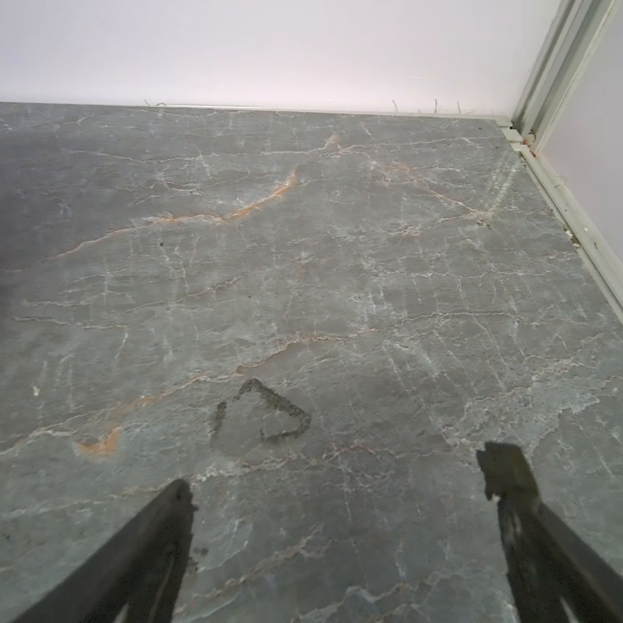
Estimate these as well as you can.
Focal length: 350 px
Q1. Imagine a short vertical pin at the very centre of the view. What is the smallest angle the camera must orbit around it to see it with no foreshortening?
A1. About 55°

